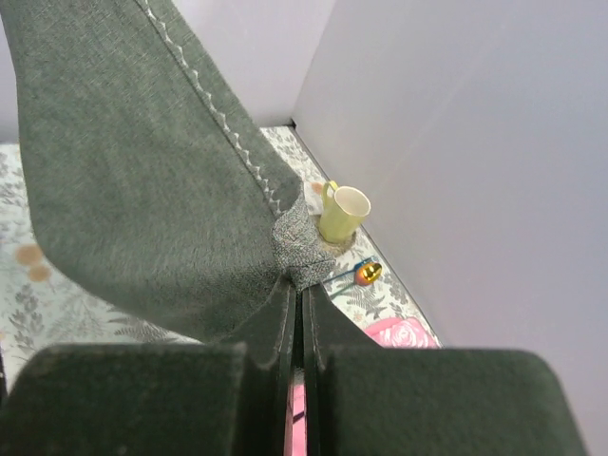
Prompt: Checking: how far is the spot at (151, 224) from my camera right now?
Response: Its depth is about 16.4 cm.

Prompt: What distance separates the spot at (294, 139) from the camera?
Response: 103.4 cm or so.

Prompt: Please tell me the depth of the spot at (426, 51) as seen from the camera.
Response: 70.5 cm.

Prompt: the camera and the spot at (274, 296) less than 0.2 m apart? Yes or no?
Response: Yes

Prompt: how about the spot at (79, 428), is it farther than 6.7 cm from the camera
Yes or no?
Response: No

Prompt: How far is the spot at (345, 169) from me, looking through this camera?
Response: Looks like 94.7 cm.

